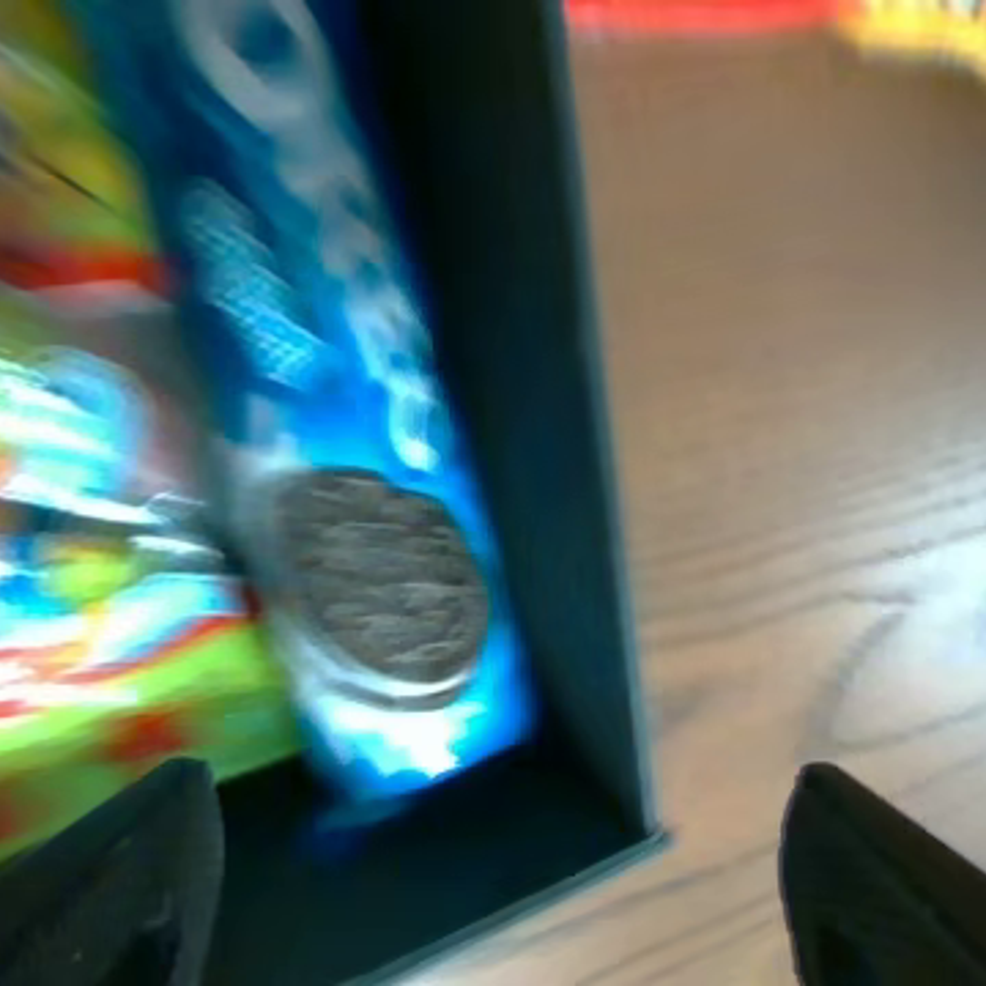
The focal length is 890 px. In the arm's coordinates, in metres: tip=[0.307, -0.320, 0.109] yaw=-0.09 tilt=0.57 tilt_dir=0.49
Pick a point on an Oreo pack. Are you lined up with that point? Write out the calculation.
Oreo pack: pixel (351, 502)
Spot straight below the gripper: (311, 641)
Error right in the image ≈ 0.008 m
Error up in the image ≈ 0.023 m
Image right, in the arm's axes = (cos(yaw), sin(yaw)) = (cos(-0.09), sin(-0.09)) = (0.996, -0.090)
Image up, in the arm's axes = (-sin(yaw), cos(yaw)) = (0.090, 0.996)
Move = error right × image right + error up × image up = 0.008 × (0.996, -0.090) + 0.023 × (0.090, 0.996) = (0.010, 0.022) m
Target = tip + move = (0.307, -0.320) + (0.010, 0.022) = (0.317, -0.298) m
Distance to move = √(0.010² + 0.022²) = 0.024 m
Lined up (within 0.02 m)? 0.024 ≥ 0.02, so no
